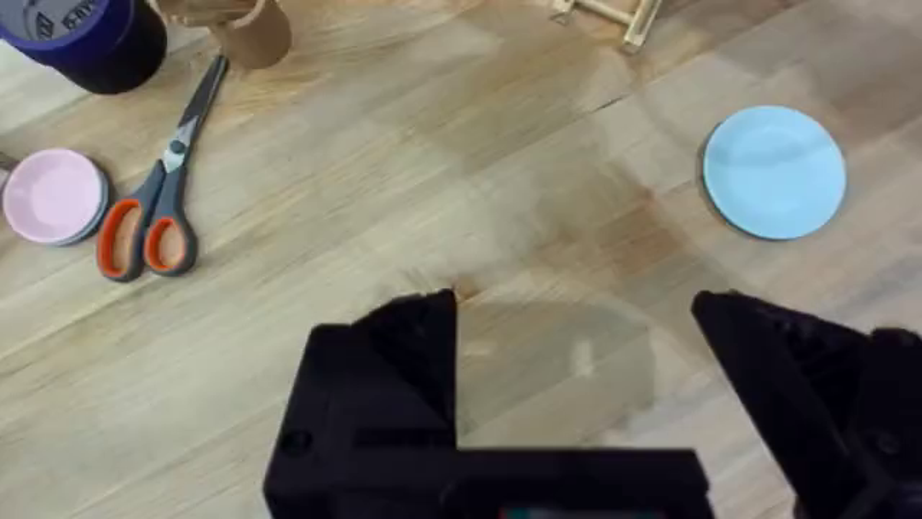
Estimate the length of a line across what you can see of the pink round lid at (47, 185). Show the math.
Physical size ≈ 7.9 cm
Edges: (32, 154), (73, 236)
Size in the image = √((73 - 32)² + (236 - 154)²) = 92 px
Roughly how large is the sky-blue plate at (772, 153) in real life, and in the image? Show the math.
Physical size ≈ 11.5 cm
Edges: (703, 173), (844, 173)
Size in the image = 844 - 703 = 141 px
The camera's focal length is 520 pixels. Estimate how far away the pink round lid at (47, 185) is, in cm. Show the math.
Depth = focal length × physical size / size in the image = 520 × 7.9 / 92 = 44.7 cm
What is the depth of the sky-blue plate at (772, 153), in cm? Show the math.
Depth = focal length × physical size / size in the image = 520 × 11.5 / 141 = 42.4 cm
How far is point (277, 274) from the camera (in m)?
0.431
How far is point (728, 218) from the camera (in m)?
0.426
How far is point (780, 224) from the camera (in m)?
0.425
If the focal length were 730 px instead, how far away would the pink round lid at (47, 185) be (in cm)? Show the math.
Depth = focal length × physical size / size in the image = 730 × 7.9 / 92 = 62.7 cm
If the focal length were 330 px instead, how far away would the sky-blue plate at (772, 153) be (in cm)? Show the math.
Depth = focal length × physical size / size in the image = 330 × 11.5 / 141 = 26.9 cm
